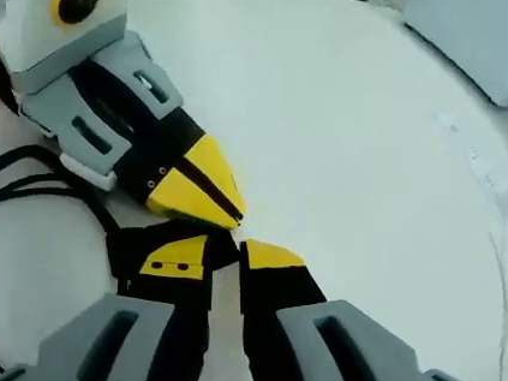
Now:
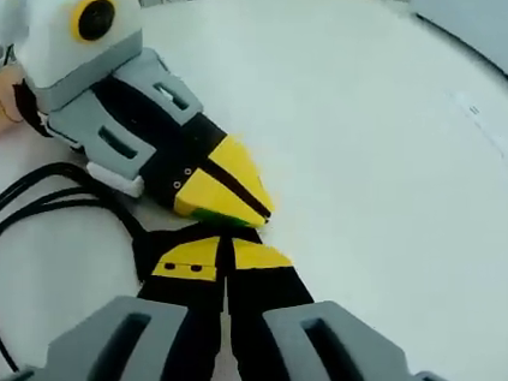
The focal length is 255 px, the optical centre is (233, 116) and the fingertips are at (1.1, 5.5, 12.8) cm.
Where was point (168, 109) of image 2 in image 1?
[147, 102]
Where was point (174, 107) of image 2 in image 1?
[153, 99]
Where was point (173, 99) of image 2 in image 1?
[153, 89]
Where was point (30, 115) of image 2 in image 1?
[5, 94]
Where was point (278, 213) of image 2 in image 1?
[249, 215]
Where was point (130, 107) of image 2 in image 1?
[107, 96]
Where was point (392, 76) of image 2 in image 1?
[375, 86]
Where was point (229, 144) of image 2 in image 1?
[206, 144]
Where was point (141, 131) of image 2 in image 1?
[117, 124]
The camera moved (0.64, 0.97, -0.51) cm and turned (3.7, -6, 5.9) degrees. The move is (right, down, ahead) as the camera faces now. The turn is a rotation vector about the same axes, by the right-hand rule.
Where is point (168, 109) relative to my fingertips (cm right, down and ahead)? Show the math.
Match in image 1: (147, 102)
Lens distortion: small
Corrected for the turn = (147, 102) rotated by (-3.7, 6, -5.9) degrees = (176, 126)
Parallax in y = 126 − 109 = 17 px
Pixels from centre = 126 − 116 = 10 px
Depth = (focal length × move down − pixels from centre × move ahead) ÷ parallax = (255 × 0.97 − 10 × (-0.51)) ÷ 17 = (247.35 − (-5.1)) ÷ 17 = 252.45 ÷ 17 = 14.8 cm
Right of the camera = (x − centre x) × depth ÷ focal length = (168 − 233) × 14.8 ÷ 255 = -3.8 cm
Down from the camera = (y − centre y) × depth ÷ focal length = (109 − 116) × 14.8 ÷ 255 = -0.4 cm
From the fingertips = (right, down, depth) − fingertips = (-3.8, -0.4, 14.8) − (1.1, 5.5, 12.8) = (-4.9, -5.9, 2.0) cm
Between the fingers? no
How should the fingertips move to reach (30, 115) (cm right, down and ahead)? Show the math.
Match in image 1: (5, 94)
Lens distortion: too large to triangulate
Estimated depth ≈ 14.4 cm
Right of the camera ≈ -14.9 cm
Down from the camera ≈ -0.1 cm
From the fingertips = (right, down, depth) − fingertips = (-14.9, -0.1, 14.4) − (1.1, 5.5, 12.8) = (-16.0, -5.6, 1.6) cm
Between the fingers? no
